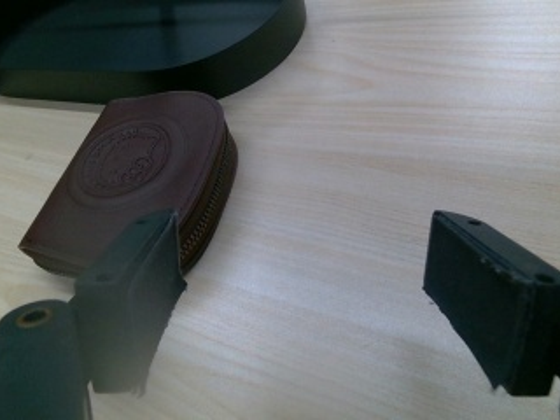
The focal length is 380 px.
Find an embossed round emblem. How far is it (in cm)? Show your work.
Pixel: (126, 154)
Opposite edges: (80, 181), (166, 137)
Size in the image = √((166 - 80)² + (181 - 137)²) = 97 px
Real size ≈ 4.6 cm
Distance = focal length · real size / size in the image = 380 · 4.6 / 97 = 18.0 cm
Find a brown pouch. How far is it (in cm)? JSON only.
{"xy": [154, 160], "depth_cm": 18.0}
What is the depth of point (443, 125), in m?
0.187
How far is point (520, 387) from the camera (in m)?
0.070
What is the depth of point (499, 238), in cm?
8.0
